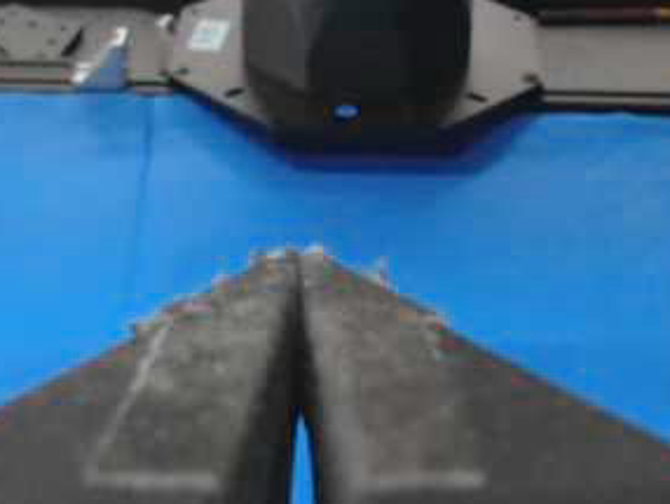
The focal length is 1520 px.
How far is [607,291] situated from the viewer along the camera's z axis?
0.648m

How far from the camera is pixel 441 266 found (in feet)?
2.182

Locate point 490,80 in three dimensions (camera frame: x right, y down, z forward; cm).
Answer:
(7.9, -8.7, 77.4)

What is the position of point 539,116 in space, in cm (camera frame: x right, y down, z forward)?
(10.6, -7.0, 78.5)

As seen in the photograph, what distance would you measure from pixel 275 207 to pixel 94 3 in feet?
0.870

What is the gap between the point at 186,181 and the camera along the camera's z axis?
725 millimetres

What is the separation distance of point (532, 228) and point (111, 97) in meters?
0.244

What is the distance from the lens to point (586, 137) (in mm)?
766

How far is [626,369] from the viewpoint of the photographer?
1.979 ft

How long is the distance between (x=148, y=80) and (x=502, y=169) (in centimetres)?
20.4

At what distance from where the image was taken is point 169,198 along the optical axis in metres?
0.712

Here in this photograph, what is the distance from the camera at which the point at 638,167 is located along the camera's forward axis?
29.15 inches

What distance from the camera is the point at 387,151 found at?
2.445ft

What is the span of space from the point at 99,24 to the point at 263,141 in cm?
17.7

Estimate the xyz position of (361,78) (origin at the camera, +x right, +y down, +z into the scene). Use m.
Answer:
(0.013, -0.084, 0.740)

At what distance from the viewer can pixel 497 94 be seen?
76.2 centimetres

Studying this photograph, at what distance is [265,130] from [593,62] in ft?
0.689

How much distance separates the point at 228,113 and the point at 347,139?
0.068 m
